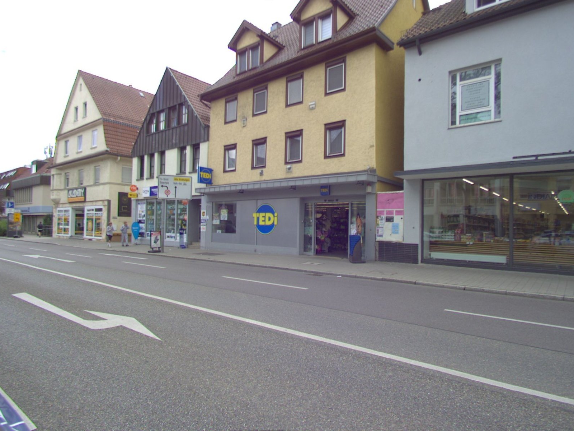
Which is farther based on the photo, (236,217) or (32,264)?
(236,217)

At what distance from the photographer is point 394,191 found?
13.7m

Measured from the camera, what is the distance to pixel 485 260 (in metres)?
12.1

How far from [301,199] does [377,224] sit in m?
3.90

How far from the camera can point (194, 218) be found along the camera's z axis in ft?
73.1

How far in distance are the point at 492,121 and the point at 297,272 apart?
783 cm

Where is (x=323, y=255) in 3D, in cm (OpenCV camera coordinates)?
(168, 180, 1664)

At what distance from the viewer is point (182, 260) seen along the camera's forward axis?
1600 centimetres

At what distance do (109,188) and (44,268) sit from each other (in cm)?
1880

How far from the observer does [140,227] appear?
25.5 metres

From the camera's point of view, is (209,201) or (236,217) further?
(209,201)

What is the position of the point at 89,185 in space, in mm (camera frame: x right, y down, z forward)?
(-17413, -2553, 30847)

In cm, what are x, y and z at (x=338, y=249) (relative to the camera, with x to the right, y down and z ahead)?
(280, 180, 1990)

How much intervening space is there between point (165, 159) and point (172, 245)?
5.57m

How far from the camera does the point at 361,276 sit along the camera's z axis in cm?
1066

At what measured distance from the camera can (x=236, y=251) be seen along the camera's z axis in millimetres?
18905

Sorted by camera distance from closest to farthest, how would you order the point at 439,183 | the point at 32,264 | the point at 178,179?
1. the point at 32,264
2. the point at 439,183
3. the point at 178,179

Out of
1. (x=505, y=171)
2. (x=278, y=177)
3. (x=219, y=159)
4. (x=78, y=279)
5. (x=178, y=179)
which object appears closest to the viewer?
(x=78, y=279)

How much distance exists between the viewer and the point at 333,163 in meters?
15.4

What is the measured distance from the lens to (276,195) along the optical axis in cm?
1722

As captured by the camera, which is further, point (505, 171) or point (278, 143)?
point (278, 143)

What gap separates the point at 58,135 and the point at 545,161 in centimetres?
4023

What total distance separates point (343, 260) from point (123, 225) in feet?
54.2
